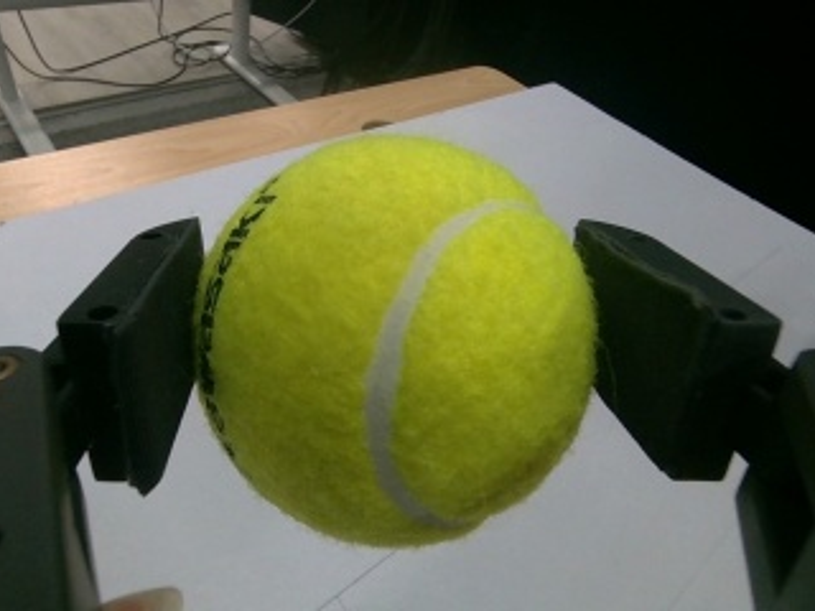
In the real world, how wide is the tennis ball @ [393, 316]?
About 53 mm, judging by the image.
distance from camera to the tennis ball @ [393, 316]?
Roughly 60 mm from the viewpoint.
